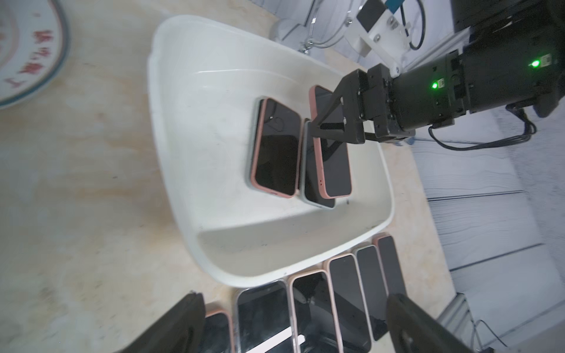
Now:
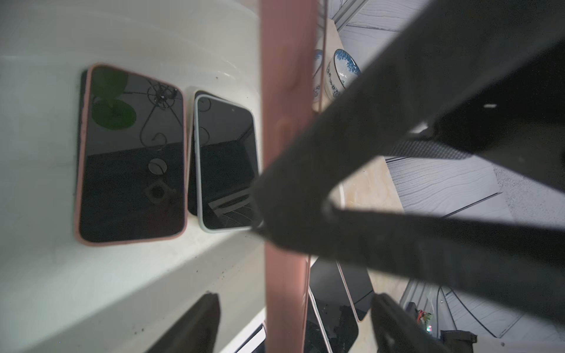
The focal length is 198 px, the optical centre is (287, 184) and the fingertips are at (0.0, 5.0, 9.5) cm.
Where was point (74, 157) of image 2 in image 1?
[252, 141]
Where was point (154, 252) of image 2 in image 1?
[275, 204]
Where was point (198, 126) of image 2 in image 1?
[306, 138]
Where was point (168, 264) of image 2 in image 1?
[280, 214]
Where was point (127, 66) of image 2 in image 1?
[279, 100]
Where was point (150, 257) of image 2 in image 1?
[273, 206]
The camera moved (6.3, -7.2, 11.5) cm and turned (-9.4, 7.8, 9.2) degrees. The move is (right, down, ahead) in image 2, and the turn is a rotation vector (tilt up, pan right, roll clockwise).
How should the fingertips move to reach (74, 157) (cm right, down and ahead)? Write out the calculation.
Match in image 1: (252, 141)
Lens distortion: small
Corrected for the turn = (252, 141) rotated by (9.4, -7.8, -9.2) degrees = (211, 112)
Shift in x = 211 - 74 = 137 px
Pixels from centre = 211 - 287 = -76 px
Depth = (focal length * move right - pixels from centre * move ahead) / shift = (198 * 6.3 - (-76) * 11.5) / 137 = (1247.4 - (-874)) / 137 = 2121.4 / 137 = 15.5 cm
Right of the camera = (x - centre x) * depth / focal length = (74 - 287) * 15.5 / 198 = -16.7 cm
Down from the camera = (y - centre y) * depth / focal length = (157 - 184) * 15.5 / 198 = -2.1 cm
Offset = (right, down, depth) - fingertips = (-16.7, -2.1, 15.5) - (0.0, 5.0, 9.5) = (-16.7, -7.1, 6.0) cm
Between the fingers? no
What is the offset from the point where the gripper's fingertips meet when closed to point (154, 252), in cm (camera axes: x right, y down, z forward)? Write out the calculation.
Match in image 1: (275, 204)
Lens distortion: small
Corrected for the turn = (275, 204) rotated by (9.4, -7.8, -9.2) degrees = (249, 175)
Shift in x = 249 - 154 = 95 px
Pixels from centre = 249 - 287 = -38 px
Depth = (focal length * move right - pixels from centre * move ahead) / shift = (198 * 6.3 - (-38) * 11.5) / 95 = (1247.4 - (-437)) / 95 = 1684.4 / 95 = 17.7 cm
Right of the camera: about -12.0 cm
Down from the camera: about 5.7 cm
Offset = (right, down, depth) - fingertips = (-12.0, 5.7, 17.7) - (0.0, 5.0, 9.5) = (-12.0, 0.7, 8.2) cm
Between the fingers? no
